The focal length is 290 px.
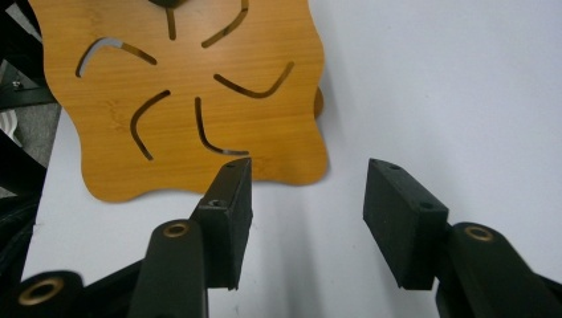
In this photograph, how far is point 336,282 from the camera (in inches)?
5.91

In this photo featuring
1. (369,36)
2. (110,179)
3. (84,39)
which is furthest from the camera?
(369,36)

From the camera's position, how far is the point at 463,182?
16.9 cm

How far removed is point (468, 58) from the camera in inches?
8.15

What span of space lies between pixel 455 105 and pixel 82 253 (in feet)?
0.809

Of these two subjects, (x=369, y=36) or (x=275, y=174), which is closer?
(x=275, y=174)

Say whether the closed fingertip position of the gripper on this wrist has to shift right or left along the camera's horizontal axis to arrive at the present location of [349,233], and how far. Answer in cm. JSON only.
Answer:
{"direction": "right", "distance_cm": 2.9}

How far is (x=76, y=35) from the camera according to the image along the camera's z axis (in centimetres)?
14.5

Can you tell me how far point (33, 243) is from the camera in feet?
0.538

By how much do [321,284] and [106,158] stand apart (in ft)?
0.459

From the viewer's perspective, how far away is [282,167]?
0.170 meters

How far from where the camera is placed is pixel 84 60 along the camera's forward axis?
149mm

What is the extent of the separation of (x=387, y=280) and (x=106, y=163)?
169 mm

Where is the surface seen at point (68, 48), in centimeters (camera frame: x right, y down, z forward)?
(-10.9, -5.7, 14.6)

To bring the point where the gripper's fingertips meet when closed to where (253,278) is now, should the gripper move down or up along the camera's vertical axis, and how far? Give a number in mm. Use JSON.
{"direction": "down", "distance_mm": 57}

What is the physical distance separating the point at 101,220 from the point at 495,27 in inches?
12.03

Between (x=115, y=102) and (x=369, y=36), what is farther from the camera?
(x=369, y=36)

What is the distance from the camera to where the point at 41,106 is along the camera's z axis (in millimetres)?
1029

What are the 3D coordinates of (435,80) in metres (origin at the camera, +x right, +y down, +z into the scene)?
(0.108, -0.055, 0.200)

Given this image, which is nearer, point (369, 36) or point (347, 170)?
point (347, 170)

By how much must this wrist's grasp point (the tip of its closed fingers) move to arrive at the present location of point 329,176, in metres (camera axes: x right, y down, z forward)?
(0.020, 0.004, 0.062)

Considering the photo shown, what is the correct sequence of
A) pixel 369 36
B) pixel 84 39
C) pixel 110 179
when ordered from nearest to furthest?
pixel 84 39
pixel 110 179
pixel 369 36

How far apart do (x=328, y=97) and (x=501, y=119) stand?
113mm

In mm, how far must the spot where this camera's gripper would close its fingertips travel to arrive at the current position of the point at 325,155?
61

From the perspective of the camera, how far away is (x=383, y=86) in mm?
199

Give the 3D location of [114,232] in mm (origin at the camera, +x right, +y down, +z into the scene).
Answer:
(-96, 42, 165)

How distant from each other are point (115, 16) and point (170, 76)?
0.037 meters
